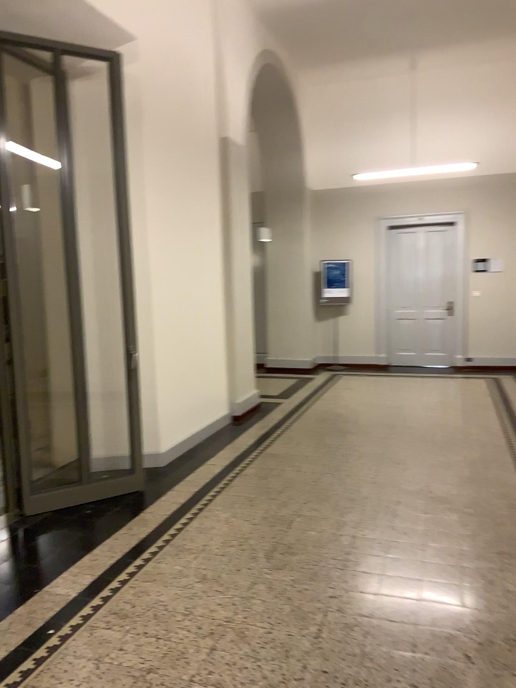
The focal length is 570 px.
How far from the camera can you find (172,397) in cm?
495

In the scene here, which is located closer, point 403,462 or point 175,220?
point 403,462

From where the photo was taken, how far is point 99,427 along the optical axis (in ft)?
15.4

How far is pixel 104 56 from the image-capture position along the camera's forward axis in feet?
13.1

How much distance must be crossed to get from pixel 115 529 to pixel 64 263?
1761mm

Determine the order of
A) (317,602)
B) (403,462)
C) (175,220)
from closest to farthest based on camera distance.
(317,602)
(403,462)
(175,220)

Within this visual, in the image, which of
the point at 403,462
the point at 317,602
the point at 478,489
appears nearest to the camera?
the point at 317,602

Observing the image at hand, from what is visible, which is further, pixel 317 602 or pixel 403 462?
pixel 403 462

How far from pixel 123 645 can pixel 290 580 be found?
2.86ft

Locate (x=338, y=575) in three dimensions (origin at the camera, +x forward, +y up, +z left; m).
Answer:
(2.93, -1.22, -0.42)

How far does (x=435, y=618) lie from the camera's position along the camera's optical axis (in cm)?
255

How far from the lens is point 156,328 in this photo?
4723 mm

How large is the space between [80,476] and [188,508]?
943 millimetres

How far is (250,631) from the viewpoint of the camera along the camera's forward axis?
247cm

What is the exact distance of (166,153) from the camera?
15.8 feet

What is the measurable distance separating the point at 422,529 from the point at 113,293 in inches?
112

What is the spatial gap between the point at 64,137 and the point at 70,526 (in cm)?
253

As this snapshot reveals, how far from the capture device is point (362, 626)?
98.1 inches

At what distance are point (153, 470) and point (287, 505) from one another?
4.18ft

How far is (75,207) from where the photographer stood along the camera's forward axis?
4539 mm

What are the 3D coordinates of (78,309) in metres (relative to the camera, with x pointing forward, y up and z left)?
(4.14, 0.20, 1.30)

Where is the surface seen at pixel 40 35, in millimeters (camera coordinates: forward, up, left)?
(3828, 2016, 1448)

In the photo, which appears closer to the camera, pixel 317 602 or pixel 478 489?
pixel 317 602
